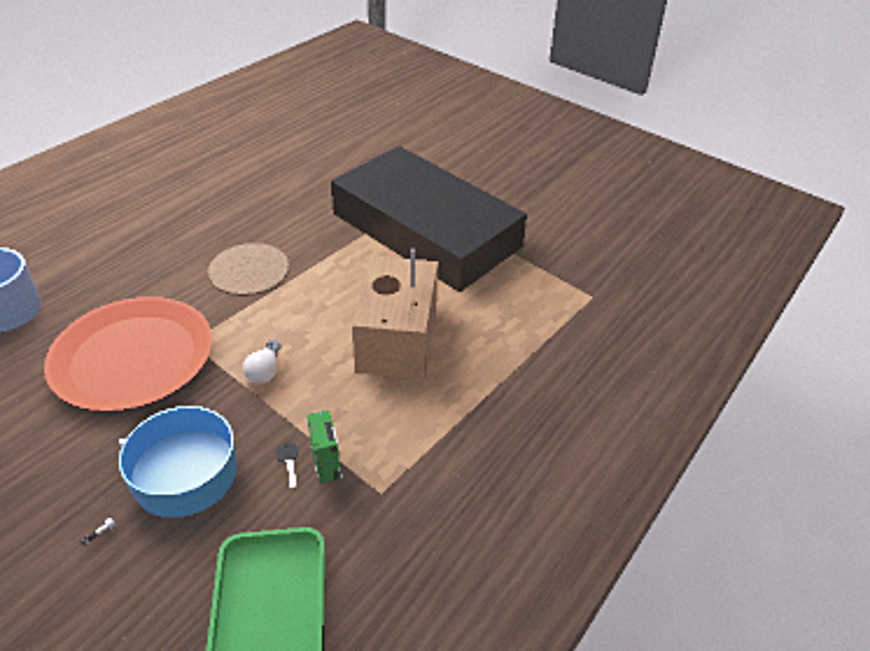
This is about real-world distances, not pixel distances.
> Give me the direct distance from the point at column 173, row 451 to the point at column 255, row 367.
11.7 cm
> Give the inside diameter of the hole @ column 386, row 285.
3.4 cm
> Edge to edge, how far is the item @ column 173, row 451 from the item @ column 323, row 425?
7.2 cm
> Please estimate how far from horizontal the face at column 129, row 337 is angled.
0 deg
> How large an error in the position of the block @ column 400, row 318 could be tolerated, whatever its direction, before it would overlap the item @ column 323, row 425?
10.0 cm
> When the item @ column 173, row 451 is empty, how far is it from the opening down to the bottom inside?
3.4 cm
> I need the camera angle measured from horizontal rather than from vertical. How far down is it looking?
45 deg
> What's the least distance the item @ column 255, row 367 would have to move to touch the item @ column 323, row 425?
9.9 cm
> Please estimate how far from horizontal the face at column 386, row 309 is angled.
0 deg
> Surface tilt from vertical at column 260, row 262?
90 deg
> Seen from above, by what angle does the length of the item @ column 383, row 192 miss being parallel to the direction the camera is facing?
49 deg
